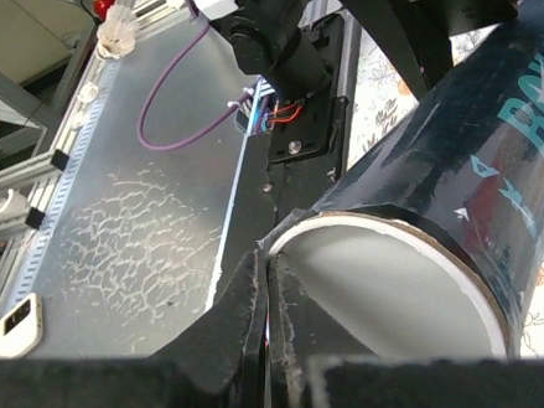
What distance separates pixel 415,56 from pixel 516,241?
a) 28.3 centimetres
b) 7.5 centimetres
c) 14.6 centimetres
c)
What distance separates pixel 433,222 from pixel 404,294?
2.1 centimetres
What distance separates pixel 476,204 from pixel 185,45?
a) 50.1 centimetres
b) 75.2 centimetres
b)
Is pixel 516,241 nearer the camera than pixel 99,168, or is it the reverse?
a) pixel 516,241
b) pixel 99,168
a)
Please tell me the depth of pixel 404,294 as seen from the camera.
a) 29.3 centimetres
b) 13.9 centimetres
b)
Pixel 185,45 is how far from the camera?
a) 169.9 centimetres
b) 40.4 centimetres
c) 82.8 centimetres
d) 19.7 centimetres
c)
